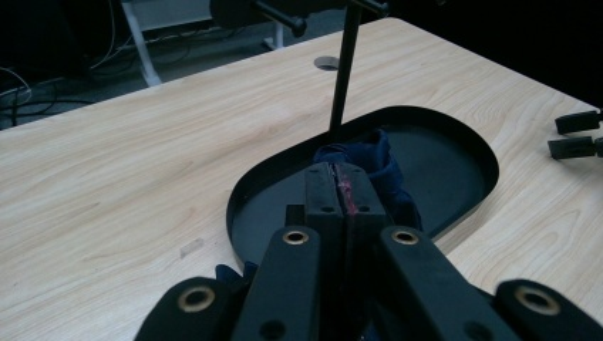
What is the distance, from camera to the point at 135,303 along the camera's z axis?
23.8 centimetres

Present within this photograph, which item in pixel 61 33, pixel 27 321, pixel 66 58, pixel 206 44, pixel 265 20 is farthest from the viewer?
pixel 206 44

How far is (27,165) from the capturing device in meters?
0.327

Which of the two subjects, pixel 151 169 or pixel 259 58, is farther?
pixel 259 58

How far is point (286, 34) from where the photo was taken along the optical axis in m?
1.999

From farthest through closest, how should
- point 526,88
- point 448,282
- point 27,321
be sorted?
point 526,88 → point 27,321 → point 448,282

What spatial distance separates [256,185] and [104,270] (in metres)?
0.148

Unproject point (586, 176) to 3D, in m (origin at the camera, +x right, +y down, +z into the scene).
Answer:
(0.329, 0.008, 0.351)

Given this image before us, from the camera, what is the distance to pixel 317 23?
2145 mm

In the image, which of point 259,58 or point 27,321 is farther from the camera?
point 259,58

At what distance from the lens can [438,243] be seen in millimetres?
284

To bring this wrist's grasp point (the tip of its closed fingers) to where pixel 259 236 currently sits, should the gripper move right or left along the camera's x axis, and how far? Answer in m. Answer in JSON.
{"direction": "left", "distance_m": 0.047}

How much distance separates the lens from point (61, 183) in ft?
1.026

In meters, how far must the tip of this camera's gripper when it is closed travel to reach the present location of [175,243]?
0.210

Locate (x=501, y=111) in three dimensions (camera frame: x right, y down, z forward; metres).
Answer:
(0.284, -0.083, 0.432)

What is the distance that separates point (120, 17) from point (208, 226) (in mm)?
1731

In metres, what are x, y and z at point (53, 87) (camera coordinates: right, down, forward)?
(-1.188, -0.399, 1.468)

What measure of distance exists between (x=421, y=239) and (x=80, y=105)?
169.8 centimetres

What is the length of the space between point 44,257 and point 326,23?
2.229 m

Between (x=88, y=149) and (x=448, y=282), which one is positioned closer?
(x=448, y=282)

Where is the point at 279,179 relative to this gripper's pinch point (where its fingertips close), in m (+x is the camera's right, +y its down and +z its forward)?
(-0.033, 0.003, 0.211)

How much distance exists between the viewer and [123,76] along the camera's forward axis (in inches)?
61.76

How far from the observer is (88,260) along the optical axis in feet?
0.849

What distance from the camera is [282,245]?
6.8 centimetres

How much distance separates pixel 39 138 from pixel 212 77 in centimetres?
22.6

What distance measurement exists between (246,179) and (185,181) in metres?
0.075

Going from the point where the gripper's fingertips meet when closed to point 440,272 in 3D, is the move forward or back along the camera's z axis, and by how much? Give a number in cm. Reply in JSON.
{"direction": "back", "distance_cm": 5.3}
